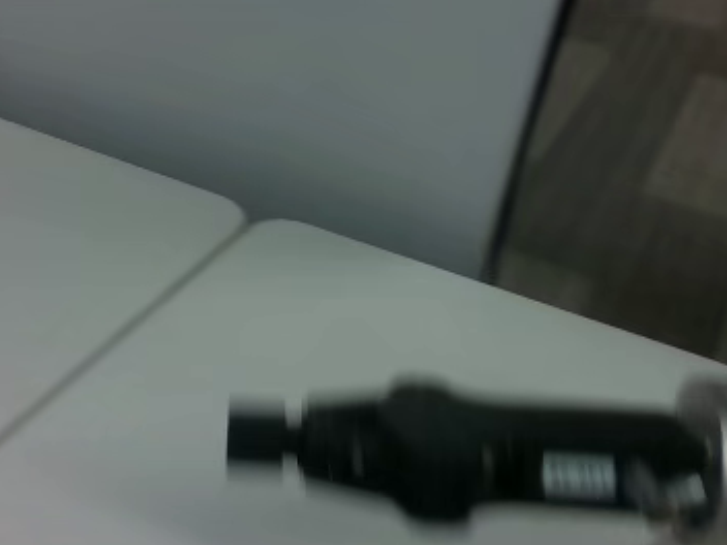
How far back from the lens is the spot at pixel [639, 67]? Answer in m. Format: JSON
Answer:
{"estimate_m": 2.850}
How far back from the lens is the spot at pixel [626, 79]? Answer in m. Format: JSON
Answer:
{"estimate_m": 2.782}
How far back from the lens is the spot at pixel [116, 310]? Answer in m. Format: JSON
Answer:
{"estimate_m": 0.675}
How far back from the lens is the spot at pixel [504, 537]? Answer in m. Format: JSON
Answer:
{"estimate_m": 0.576}
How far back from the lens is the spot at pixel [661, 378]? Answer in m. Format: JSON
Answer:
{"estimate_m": 0.713}
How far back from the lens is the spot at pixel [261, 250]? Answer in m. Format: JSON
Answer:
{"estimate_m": 0.760}
